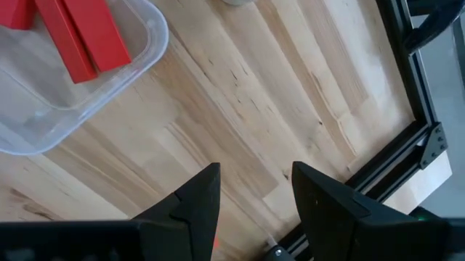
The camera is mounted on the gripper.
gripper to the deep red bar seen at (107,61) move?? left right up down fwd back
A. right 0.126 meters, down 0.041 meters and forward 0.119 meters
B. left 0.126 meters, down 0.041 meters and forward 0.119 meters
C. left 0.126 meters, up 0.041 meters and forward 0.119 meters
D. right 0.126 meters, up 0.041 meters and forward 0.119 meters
C. left 0.126 meters, up 0.041 meters and forward 0.119 meters
